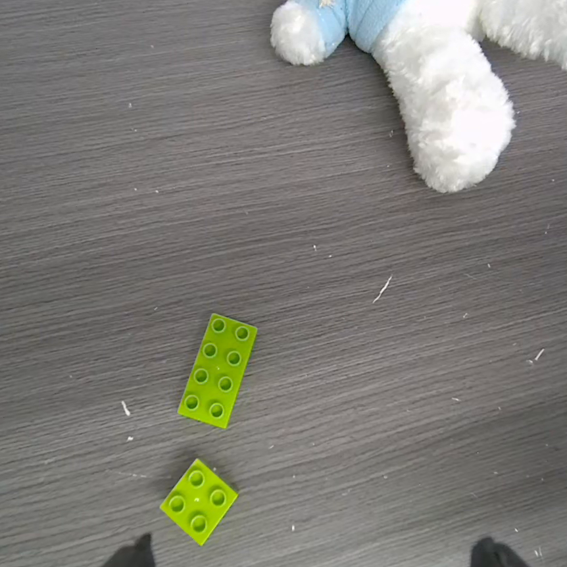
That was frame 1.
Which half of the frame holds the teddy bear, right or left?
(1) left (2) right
(2)
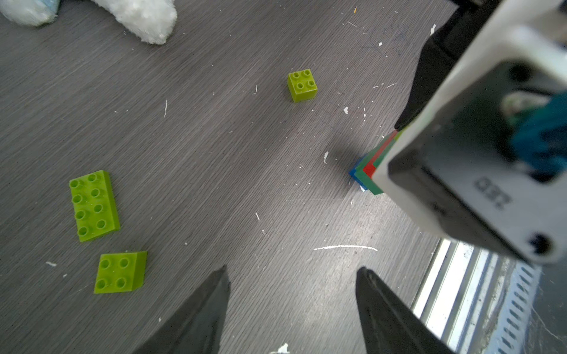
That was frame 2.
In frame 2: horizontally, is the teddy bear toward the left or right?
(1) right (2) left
(2)
